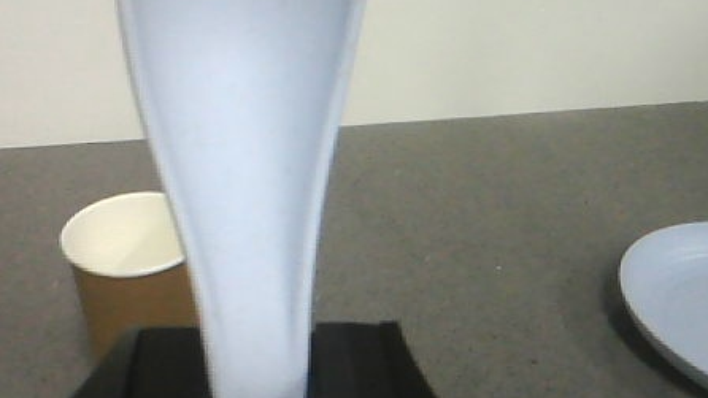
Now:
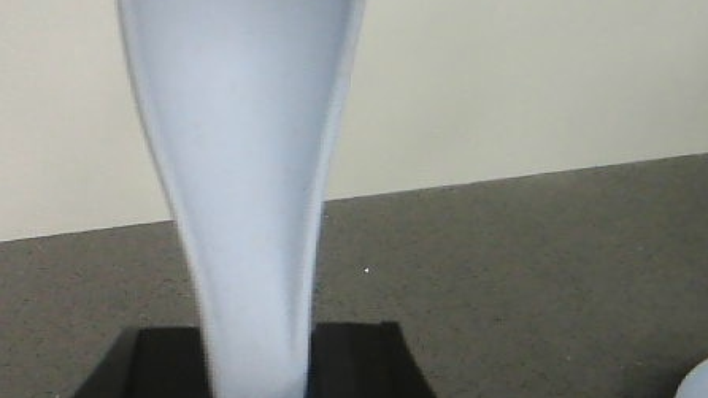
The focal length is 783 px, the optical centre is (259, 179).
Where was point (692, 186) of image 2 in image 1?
[689, 125]
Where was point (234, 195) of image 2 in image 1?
moved
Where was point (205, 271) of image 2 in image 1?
moved
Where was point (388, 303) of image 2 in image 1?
[410, 195]
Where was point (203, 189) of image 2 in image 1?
moved
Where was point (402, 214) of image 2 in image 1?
[430, 137]
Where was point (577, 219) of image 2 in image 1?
[581, 145]
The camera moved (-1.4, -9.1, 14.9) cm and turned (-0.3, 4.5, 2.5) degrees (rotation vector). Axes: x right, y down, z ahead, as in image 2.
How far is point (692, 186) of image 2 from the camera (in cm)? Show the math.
In image 1: (689, 125)
Lens distortion: small
Without the rotation = (689, 125) rotated by (0.3, -4.5, -2.5) degrees = (610, 106)
Shift in x = 610 − 692 = -82 px
Pixels from centre = 610 − 259 = 351 px
Depth = (focal length × move right − pixels from centre × move ahead) ÷ shift = (783 × (-1.4) − 351 × 14.9) ÷ (-82) = (-1096.2 − 5229.9) ÷ (-82) = -6326.1 ÷ (-82) = 77.1 cm
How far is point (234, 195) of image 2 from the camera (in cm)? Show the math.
In image 1: it moved, so can't triangulate
Depth ≈ 10.1 cm
